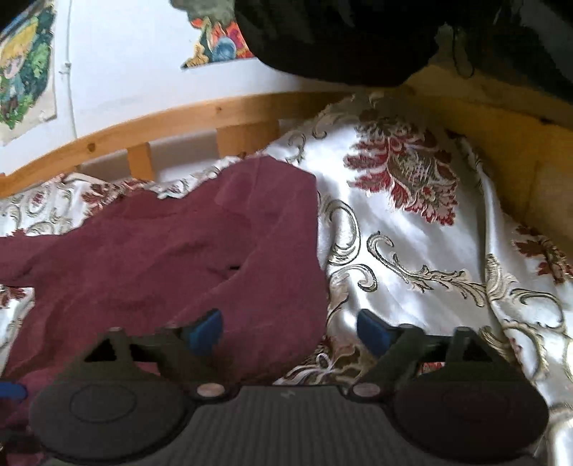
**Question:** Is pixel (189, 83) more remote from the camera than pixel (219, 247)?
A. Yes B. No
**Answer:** A.

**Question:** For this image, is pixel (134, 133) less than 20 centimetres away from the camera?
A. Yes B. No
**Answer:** B.

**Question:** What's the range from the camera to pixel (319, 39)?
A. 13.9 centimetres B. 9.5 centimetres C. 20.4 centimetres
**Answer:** C.

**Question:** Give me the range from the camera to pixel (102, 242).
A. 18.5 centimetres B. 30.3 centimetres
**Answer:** B.

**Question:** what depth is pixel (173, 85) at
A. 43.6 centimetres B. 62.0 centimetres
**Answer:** A.

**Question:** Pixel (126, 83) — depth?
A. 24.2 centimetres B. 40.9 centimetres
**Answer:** B.

